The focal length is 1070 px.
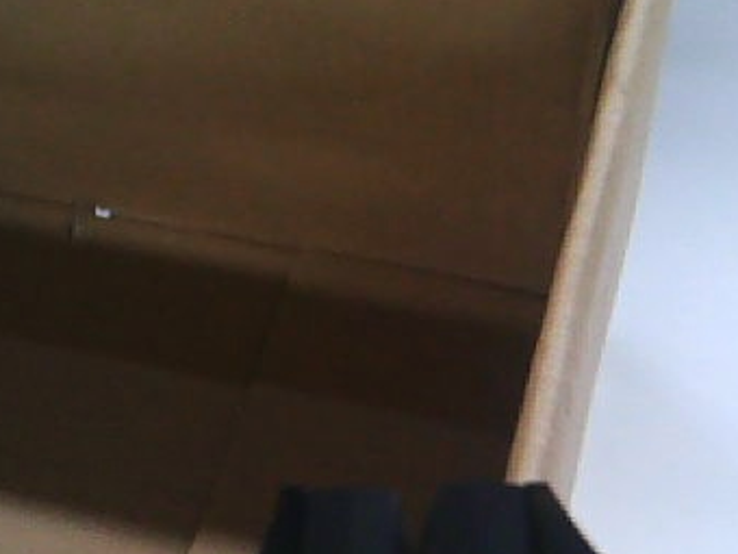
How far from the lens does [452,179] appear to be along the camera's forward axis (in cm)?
41.4

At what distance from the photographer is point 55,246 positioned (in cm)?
52.0

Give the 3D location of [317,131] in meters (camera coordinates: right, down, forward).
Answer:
(-0.019, -0.056, 0.409)

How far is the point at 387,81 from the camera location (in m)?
0.368

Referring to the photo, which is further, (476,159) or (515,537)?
(476,159)

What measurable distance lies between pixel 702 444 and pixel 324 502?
397 millimetres

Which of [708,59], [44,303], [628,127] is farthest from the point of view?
[708,59]

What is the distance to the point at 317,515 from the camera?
104mm

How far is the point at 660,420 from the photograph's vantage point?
47.7cm

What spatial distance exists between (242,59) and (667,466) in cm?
25.1

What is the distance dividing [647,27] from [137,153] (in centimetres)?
25.6

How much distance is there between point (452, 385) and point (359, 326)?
51mm

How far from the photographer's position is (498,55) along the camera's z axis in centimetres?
34.2

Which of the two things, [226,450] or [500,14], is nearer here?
[500,14]

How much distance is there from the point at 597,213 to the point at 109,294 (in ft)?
1.020

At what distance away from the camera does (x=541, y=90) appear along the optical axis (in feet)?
1.152

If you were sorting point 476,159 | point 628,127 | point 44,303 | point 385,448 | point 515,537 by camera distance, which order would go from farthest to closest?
point 44,303 > point 385,448 > point 476,159 > point 628,127 > point 515,537

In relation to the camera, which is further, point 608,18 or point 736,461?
point 736,461

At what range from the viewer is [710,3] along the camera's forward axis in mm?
583

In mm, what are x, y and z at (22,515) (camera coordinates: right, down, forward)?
(-146, 101, 461)

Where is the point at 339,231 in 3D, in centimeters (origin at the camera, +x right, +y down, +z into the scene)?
(-1.3, -2.0, 47.8)

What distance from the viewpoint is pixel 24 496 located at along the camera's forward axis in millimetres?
465

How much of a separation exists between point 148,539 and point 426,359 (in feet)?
0.457
